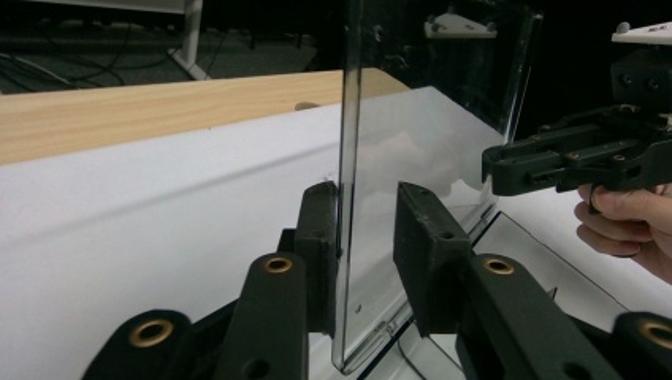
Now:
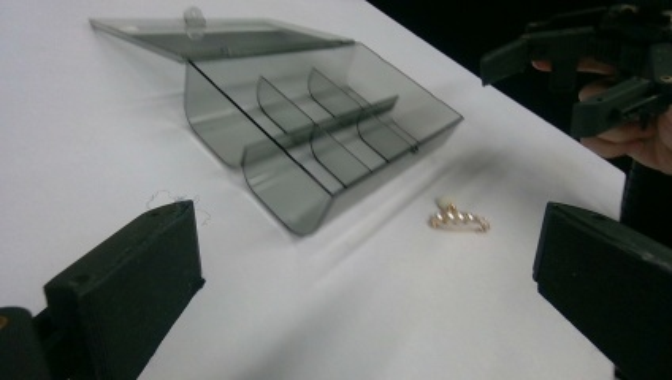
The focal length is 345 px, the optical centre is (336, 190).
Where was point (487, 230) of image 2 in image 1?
out of view
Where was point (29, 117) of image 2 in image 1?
out of view
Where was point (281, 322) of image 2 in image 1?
out of view
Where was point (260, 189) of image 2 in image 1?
out of view
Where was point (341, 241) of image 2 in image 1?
out of view
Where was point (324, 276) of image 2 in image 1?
out of view
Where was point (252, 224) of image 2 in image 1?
out of view
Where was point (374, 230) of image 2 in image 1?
out of view
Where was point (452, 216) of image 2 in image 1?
out of view
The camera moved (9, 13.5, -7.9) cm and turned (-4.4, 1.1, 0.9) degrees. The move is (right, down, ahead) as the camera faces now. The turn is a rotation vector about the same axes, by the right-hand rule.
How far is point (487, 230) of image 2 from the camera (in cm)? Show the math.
Match in image 1: out of view, so can't triangulate
Depth by eye ≈ 27.1 cm
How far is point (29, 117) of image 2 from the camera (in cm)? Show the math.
Match in image 1: out of view, so can't triangulate
Depth by eye ≈ 18.7 cm
